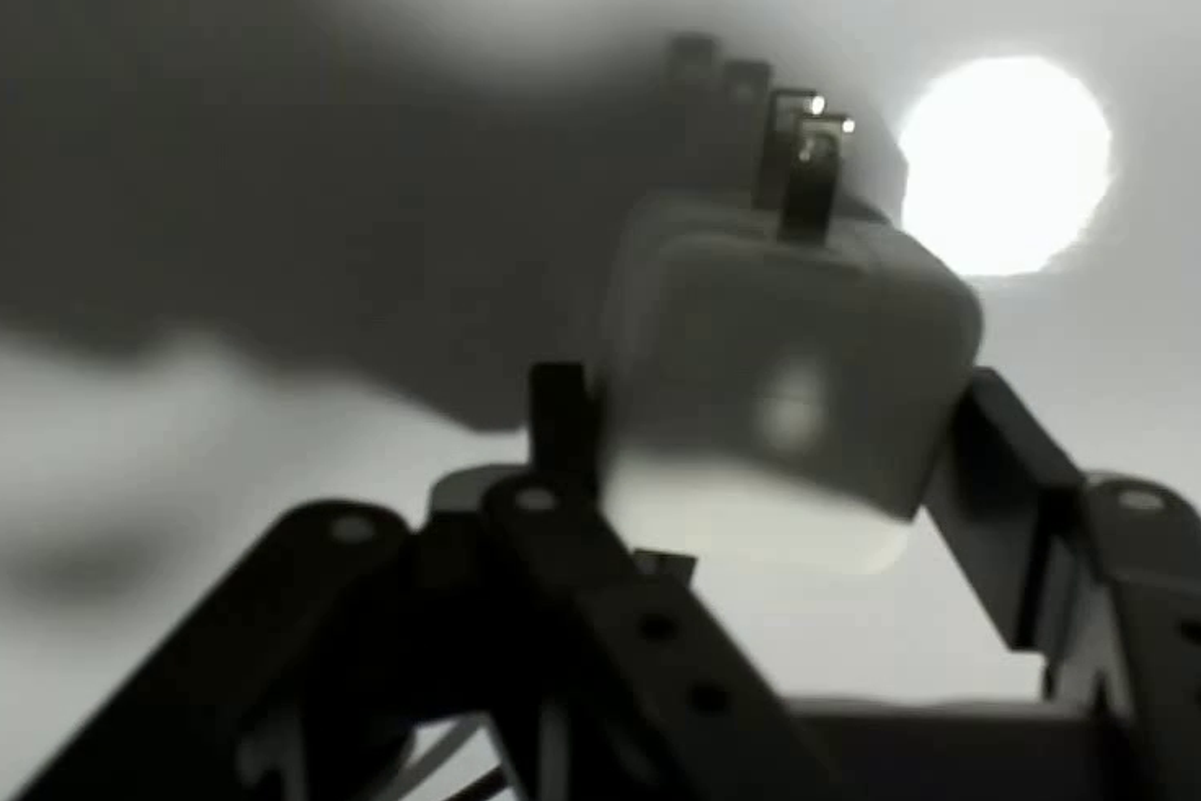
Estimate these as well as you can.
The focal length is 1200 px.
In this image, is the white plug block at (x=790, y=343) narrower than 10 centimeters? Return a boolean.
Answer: True
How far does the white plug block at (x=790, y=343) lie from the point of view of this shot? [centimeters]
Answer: About 14.9 centimeters.
